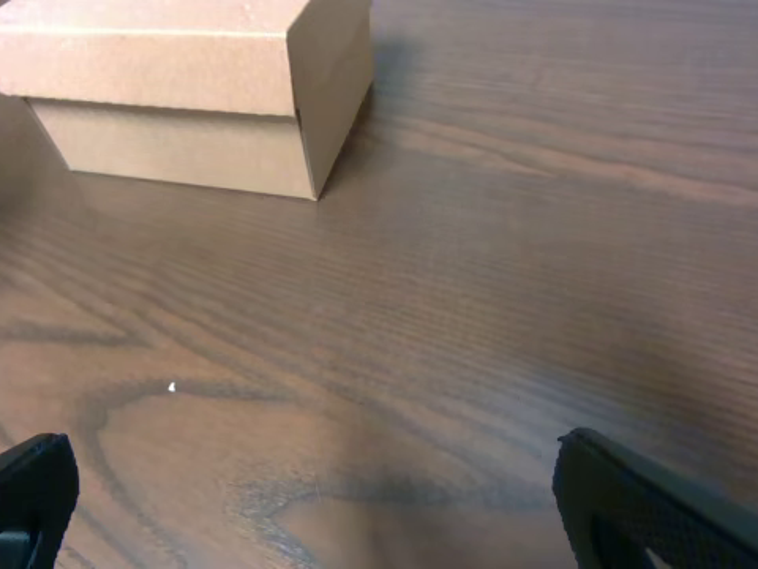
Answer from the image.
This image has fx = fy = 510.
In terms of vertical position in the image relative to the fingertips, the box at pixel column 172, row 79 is further up.
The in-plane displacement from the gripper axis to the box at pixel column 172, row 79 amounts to 71 millimeters left and 57 millimeters up.
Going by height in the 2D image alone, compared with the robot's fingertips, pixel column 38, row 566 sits lower.
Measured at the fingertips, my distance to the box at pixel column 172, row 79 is 228 millimeters.
